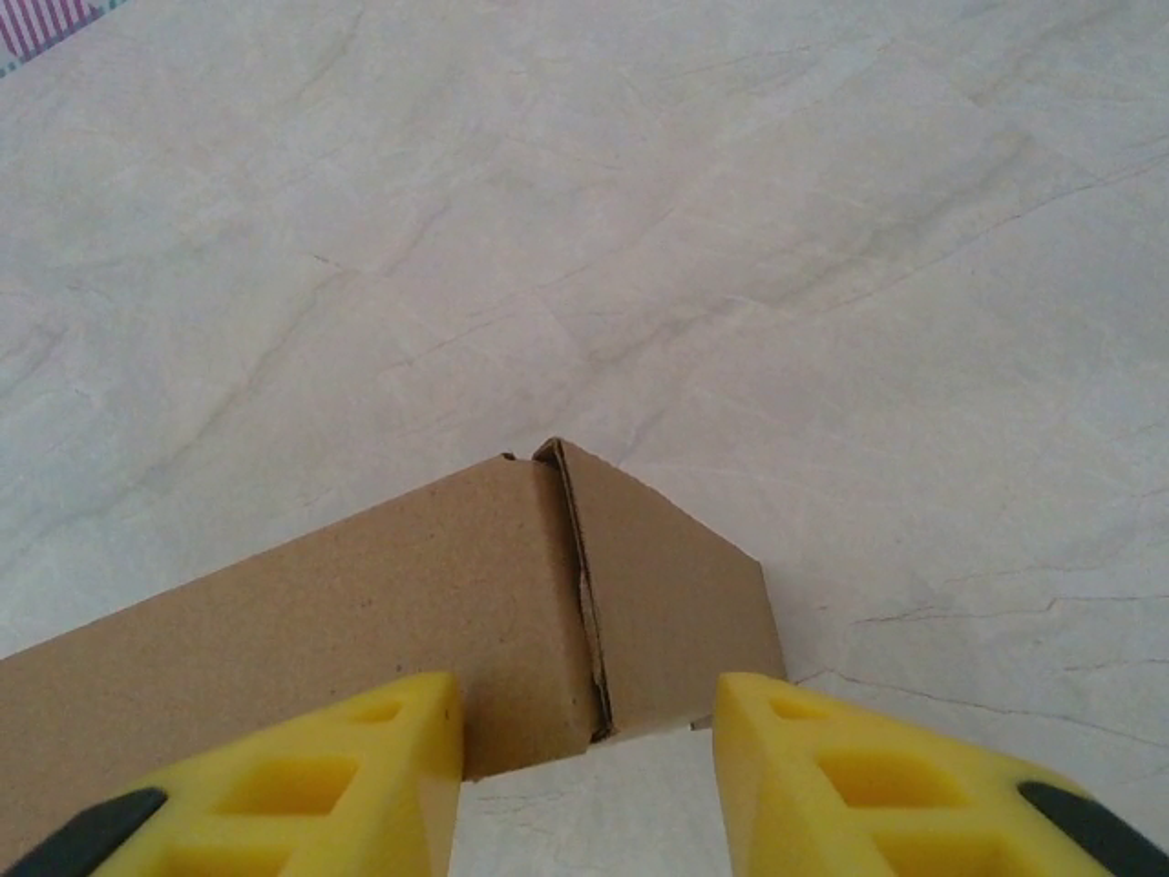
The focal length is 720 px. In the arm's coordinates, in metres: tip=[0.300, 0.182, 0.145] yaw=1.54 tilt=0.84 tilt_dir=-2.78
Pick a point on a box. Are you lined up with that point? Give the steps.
Box: at (587, 611)
Spot straight below the gripper: (587, 711)
Error right in the image ≈ -0.001 m
Error up in the image ≈ 0.013 m
Image right, in the arm's axes = (cos(yaw), sin(yaw)) = (cos(1.54), sin(1.54)) = (0.031, 1.000)
Image up, in the arm's axes = (-sin(yaw), cos(yaw)) = (-1.000, 0.031)
Move = error right × image right + error up × image up = -0.001 × (0.031, 1.000) + 0.013 × (-1.000, 0.031) = (-0.013, -0.001) m
New position = tip + move = (0.300, 0.182) + (-0.013, -0.001) = (0.287, 0.181) m
Distance to move = √((-0.013)² + (-0.001)²) = 0.013 m
Lined up (within 0.02 m)? 0.013 < 0.02, so yes
